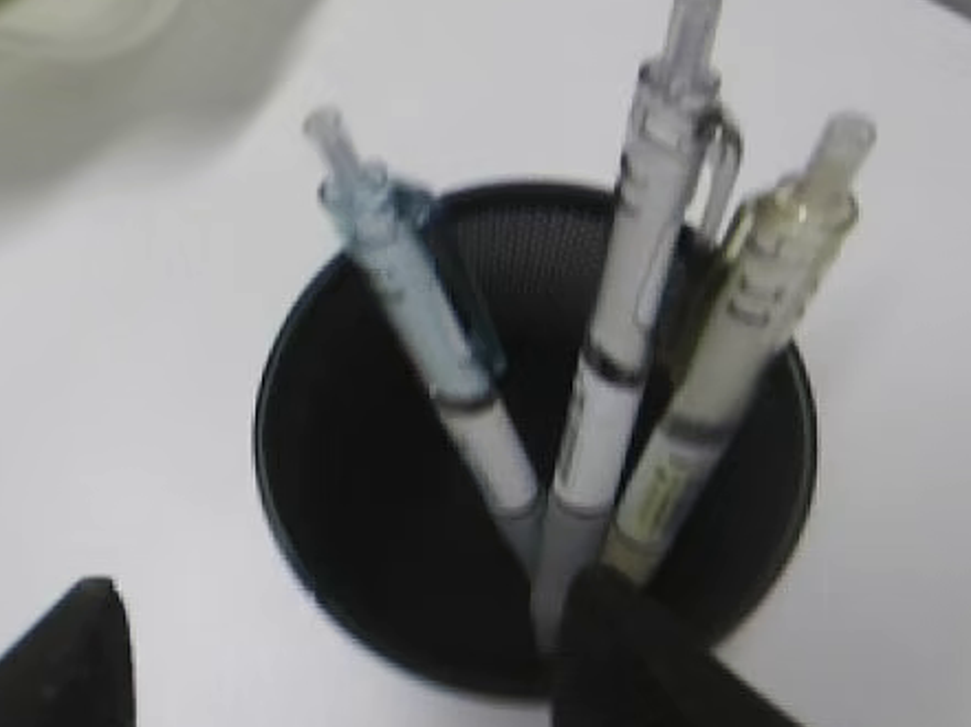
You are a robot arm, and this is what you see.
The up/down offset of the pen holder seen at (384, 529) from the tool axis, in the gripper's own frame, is 1.8 in down.
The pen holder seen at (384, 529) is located 4.6 in from the end effector's fingertips.
